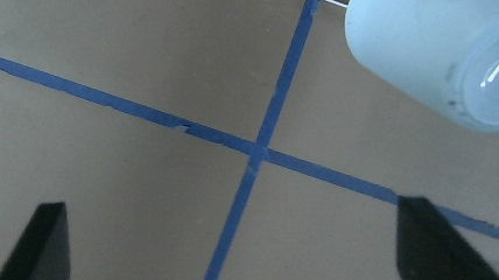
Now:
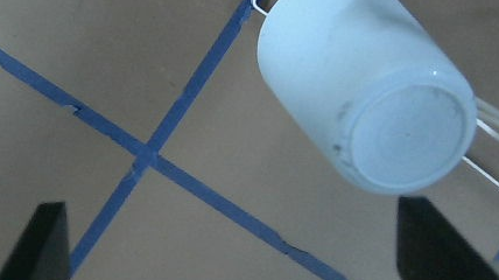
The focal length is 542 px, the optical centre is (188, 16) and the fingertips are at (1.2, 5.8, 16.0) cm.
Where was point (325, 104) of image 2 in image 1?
[432, 70]
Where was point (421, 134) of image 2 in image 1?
out of view
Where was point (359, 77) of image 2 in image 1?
[455, 41]
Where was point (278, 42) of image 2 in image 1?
[367, 27]
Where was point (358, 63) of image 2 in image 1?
[451, 29]
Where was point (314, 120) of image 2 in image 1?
[425, 86]
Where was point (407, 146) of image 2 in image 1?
out of view
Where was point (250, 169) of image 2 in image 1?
[352, 141]
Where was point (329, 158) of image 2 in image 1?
[444, 113]
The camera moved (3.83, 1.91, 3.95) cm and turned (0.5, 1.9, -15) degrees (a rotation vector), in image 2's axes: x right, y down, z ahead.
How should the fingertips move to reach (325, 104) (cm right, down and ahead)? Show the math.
Match in image 1: (432, 70)
Lens distortion: small
Without the rotation = (432, 70) rotated by (-0.5, -1.9, 15) degrees = (389, 132)
Parallax in x = 389 - 325 = 64 px
Pixels from centre = 389 - 188 = 201 px
Depth = (focal length · move right - pixels from centre · move ahead) / parallax = (542 · 3.83 - 201 · 3.95) / 64 = (2075.86 - 793.95) / 64 = 1281.91 / 64 = 20.0 cm
Right of the camera = (x - centre x) · depth / focal length = (325 - 188) · 20.0 / 542 = 5.1 cm
Down from the camera = (y - centre y) · depth / focal length = (104 - 16) · 20.0 / 542 = 3.2 cm
From the fingertips = (right, down, depth) - fingertips = (5.1, 3.2, 20.0) - (1.2, 5.8, 16.0) = (3.9, -2.6, 4.0) cm
Between the fingers? no
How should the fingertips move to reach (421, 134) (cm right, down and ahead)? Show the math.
Match in image 1: out of view, so can't triangulate
Depth by eye ≈ 20.0 cm
Right of the camera = (x - centre x) · depth / focal length = (421 - 188) · 20.0 / 542 = 8.6 cm
Down from the camera = (y - centre y) · depth / focal length = (134 - 16) · 20.0 / 542 = 4.4 cm
From the fingertips = (right, down, depth) - fingertips = (8.6, 4.4, 20.0) - (1.2, 5.8, 16.0) = (7.4, -1.4, 4.0) cm
Between the fingers? no
